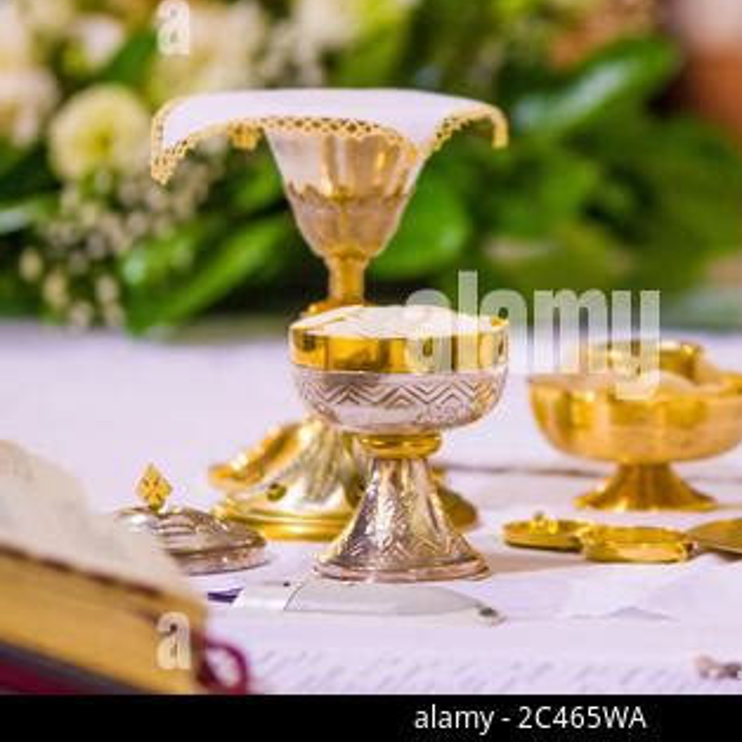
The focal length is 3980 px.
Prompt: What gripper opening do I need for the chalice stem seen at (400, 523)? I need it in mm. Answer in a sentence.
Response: To fit around the chalice stem seen at (400, 523), the fingers should spread 65 mm.

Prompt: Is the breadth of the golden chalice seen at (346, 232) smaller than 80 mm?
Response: no

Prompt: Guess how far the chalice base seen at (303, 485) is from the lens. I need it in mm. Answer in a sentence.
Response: The distance from the camera to the chalice base seen at (303, 485) is 1985 mm.

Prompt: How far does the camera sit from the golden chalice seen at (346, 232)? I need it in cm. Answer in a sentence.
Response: The golden chalice seen at (346, 232) sits 199.0 cm from the camera.

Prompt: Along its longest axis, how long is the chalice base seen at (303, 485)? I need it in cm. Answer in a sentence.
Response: In the real world, the longest dimension of the chalice base seen at (303, 485) is about 13.3 cm.

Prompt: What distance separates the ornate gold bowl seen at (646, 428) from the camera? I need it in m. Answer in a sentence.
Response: The ornate gold bowl seen at (646, 428) sits 1.998 m from the camera.

